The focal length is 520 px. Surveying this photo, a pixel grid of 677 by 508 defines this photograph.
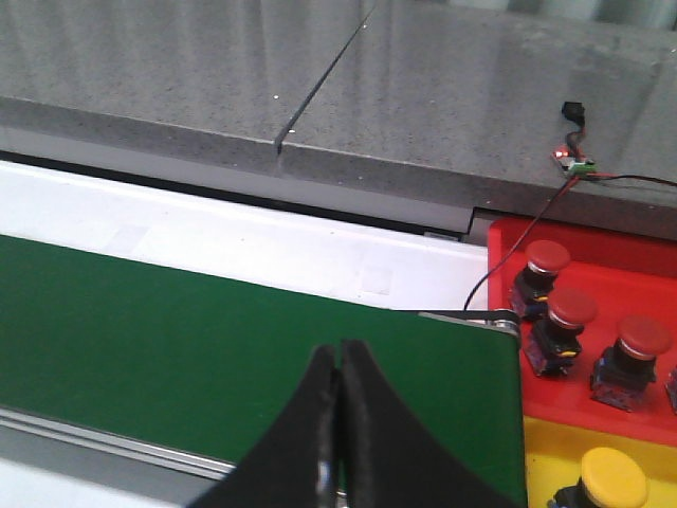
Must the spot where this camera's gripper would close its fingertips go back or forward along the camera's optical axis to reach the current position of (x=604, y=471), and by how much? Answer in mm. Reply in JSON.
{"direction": "forward", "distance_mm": 194}

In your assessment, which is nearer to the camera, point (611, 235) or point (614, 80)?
point (611, 235)

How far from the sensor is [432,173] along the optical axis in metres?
0.541

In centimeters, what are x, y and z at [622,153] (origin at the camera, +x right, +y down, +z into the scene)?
(31.8, -9.7, 58.2)

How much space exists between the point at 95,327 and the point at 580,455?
372 mm

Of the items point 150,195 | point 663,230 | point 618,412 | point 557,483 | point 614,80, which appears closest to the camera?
point 557,483

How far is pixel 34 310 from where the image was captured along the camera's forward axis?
0.398m

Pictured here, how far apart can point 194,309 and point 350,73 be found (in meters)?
0.438

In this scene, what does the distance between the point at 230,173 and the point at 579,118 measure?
0.417 m

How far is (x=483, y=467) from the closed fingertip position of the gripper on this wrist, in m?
0.244

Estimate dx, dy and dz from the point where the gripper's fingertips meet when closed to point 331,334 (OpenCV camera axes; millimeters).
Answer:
(-6, 38, 275)

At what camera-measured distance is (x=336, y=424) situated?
8.6cm

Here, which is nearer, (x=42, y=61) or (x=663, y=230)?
(x=663, y=230)

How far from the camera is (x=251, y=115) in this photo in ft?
1.977

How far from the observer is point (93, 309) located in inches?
15.79

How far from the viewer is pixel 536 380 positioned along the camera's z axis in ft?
1.477

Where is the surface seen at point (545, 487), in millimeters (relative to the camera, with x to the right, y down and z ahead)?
(152, 177, 379)

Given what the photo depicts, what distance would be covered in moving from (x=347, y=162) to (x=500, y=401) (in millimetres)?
296

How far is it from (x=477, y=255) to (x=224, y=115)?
32.7 centimetres

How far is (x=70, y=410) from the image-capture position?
335mm

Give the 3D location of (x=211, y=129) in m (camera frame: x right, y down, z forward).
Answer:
(-0.136, -0.123, 0.574)

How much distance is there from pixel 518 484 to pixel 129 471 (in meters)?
0.266

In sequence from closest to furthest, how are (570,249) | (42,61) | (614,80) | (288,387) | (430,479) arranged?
1. (430,479)
2. (288,387)
3. (570,249)
4. (42,61)
5. (614,80)

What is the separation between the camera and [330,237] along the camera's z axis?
1.942ft

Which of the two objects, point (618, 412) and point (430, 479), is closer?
point (430, 479)

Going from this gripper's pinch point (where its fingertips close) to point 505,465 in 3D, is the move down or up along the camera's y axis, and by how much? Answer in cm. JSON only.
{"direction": "down", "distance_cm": 10.4}

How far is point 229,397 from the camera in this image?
34.7 centimetres
